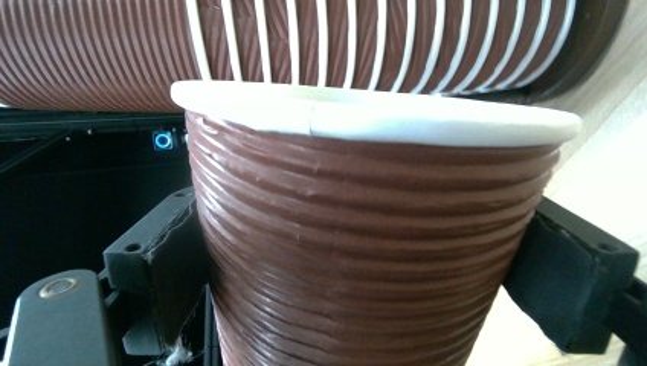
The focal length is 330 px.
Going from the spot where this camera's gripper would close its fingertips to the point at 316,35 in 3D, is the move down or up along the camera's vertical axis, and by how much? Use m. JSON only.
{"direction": "up", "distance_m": 0.073}

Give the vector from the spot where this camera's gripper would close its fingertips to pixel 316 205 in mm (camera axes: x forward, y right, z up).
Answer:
(-62, -10, 3)

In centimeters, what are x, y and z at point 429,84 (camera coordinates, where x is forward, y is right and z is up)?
(18.1, 5.9, 5.4)

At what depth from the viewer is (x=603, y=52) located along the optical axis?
6.73 inches

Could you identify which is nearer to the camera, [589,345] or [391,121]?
[391,121]

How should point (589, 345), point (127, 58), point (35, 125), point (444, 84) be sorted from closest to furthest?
point (589, 345)
point (127, 58)
point (444, 84)
point (35, 125)

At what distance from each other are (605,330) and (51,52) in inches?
8.24

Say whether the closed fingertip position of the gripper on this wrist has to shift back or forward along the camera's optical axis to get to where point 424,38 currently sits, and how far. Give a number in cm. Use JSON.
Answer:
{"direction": "forward", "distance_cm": 4.7}

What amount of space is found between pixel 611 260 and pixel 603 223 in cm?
15.1

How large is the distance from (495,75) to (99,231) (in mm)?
1471

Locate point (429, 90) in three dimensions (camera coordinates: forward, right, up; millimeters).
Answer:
(186, 60, 52)

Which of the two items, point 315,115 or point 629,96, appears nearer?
point 315,115

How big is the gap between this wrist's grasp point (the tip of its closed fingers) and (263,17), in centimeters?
9.0

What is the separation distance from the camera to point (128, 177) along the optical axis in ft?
4.369

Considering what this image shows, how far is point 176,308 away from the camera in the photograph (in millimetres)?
73

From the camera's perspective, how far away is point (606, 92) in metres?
0.171

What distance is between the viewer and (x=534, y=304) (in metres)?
0.077

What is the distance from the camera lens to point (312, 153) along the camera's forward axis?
0.154 ft

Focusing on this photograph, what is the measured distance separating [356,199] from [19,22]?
0.174 meters

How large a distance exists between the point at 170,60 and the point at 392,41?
103mm

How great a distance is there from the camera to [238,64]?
0.493 feet

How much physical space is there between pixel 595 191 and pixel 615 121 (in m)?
0.038

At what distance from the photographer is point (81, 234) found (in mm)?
1260

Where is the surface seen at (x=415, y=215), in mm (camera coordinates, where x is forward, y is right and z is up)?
(51, 14, -5)

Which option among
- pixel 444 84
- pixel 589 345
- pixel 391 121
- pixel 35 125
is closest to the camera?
pixel 391 121

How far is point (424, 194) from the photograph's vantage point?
4.9 centimetres
